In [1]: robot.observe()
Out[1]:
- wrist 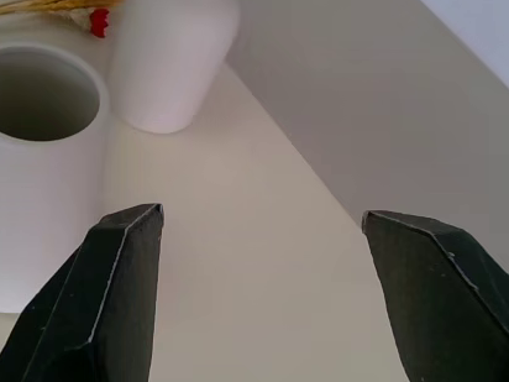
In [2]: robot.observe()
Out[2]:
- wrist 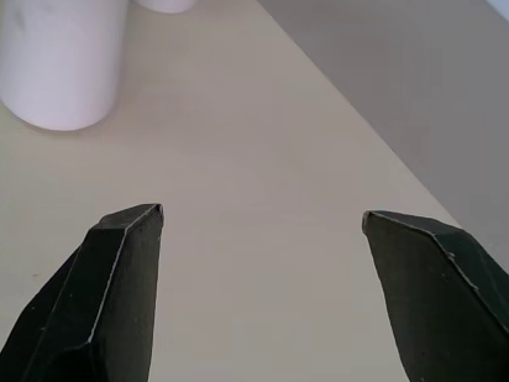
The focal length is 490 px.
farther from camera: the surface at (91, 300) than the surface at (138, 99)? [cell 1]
No.
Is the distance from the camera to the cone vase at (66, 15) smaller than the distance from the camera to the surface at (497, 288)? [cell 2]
No.
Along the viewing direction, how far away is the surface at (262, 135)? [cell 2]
The estimated depth of the surface at (262, 135) from the camera is 0.414 m.
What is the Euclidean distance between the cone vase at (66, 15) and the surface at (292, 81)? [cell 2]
The cone vase at (66, 15) and the surface at (292, 81) sit about 0.254 m from each other.
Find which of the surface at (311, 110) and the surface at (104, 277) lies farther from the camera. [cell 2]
Of the surface at (311, 110) and the surface at (104, 277), the more remote from the camera is the surface at (311, 110).
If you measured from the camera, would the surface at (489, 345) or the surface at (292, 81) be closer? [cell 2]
When the surface at (489, 345) and the surface at (292, 81) are compared by distance to the camera, the closer is the surface at (489, 345).
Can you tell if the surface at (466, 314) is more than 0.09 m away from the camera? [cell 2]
No.
